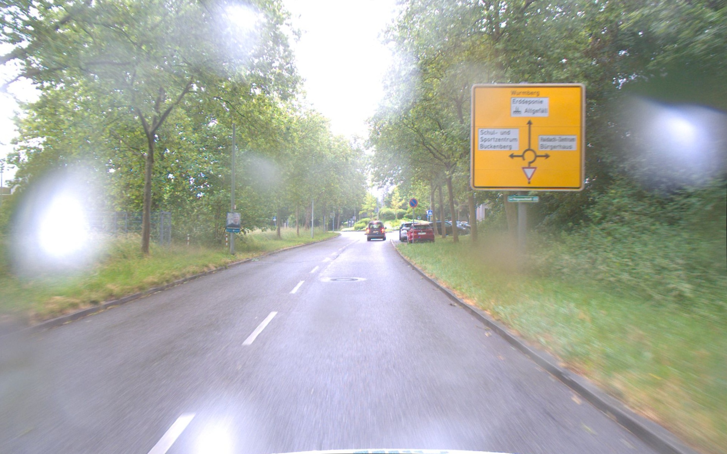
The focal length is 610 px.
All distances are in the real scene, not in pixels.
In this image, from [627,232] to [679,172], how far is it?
7.17 meters

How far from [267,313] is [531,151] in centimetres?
801

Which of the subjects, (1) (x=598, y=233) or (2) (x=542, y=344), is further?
(1) (x=598, y=233)

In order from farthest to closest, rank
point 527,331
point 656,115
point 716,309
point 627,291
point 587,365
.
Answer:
point 656,115 > point 627,291 > point 716,309 > point 527,331 > point 587,365

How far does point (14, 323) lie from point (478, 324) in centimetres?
670

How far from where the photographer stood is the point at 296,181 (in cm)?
4976

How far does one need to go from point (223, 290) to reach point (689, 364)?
11294mm

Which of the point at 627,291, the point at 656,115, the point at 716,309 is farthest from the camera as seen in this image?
the point at 656,115

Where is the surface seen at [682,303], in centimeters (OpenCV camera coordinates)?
(476, 117, 931)

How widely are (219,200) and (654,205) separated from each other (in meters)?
20.5

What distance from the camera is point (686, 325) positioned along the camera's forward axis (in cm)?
753

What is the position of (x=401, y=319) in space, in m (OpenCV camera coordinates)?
(0.53, 1.50, 9.96)

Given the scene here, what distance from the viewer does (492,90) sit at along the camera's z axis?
1527 cm

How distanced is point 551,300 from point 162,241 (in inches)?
820

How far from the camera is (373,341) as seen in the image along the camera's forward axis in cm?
809

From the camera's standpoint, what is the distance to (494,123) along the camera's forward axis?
1517 centimetres

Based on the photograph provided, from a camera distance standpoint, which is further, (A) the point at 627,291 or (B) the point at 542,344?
(A) the point at 627,291

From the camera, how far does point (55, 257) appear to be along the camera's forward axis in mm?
16827

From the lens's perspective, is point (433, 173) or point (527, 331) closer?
point (527, 331)

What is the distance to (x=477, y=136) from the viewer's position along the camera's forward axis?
15.2 m

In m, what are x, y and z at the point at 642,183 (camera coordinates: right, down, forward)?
(7.91, -1.11, 17.71)

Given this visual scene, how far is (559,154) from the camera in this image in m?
15.1

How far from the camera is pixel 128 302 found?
12.7 m
